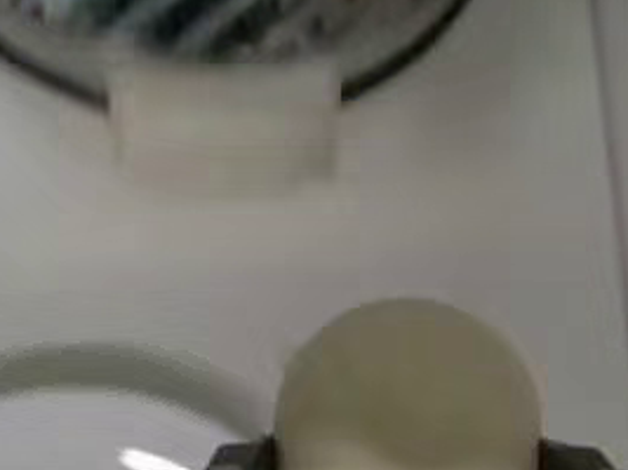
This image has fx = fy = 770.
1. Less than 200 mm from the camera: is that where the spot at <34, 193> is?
no
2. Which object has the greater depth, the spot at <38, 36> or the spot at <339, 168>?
I'd go with the spot at <339, 168>.
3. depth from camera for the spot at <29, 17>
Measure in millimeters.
339 mm or so.
